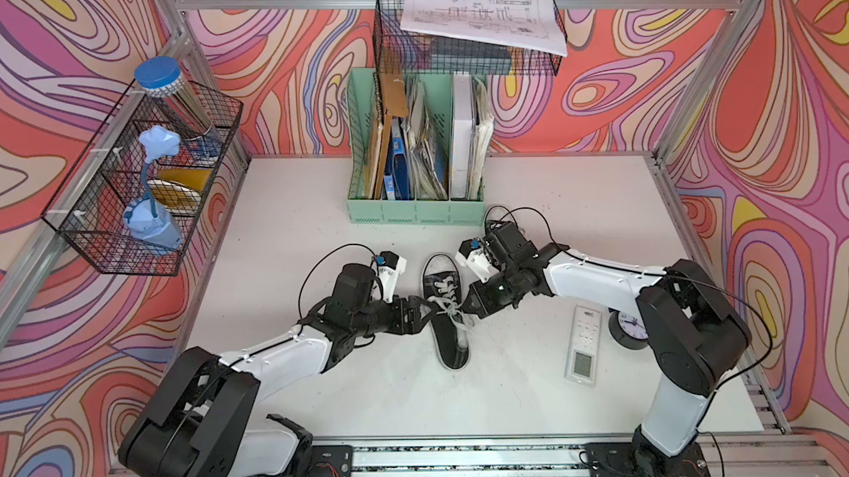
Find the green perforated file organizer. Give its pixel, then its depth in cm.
(360, 210), 104.0 cm
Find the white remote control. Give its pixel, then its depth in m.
(582, 354), 0.858 m
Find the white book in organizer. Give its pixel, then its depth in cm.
(458, 190), 110.0 cm
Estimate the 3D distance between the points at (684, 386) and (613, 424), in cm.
36.7
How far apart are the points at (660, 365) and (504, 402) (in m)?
0.385
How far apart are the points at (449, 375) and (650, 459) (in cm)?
35.5
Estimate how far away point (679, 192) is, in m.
1.204
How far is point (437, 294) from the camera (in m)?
0.933
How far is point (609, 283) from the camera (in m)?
0.567
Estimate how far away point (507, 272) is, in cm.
79.1
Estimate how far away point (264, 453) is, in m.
0.570
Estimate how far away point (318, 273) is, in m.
0.783
